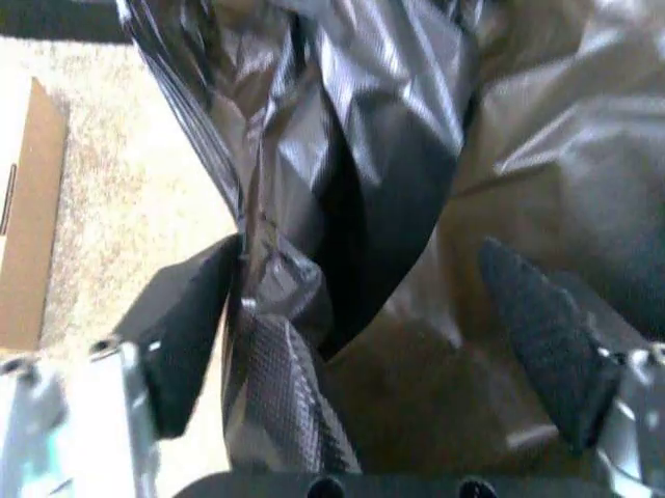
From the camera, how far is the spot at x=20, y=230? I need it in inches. 11.8 inches
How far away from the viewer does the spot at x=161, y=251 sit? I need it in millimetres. 355 millimetres
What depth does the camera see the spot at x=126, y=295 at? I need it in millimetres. 335 millimetres
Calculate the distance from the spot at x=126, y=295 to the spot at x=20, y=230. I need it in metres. 0.096 metres
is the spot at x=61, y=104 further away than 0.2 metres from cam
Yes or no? yes
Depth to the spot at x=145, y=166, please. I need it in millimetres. 371 millimetres
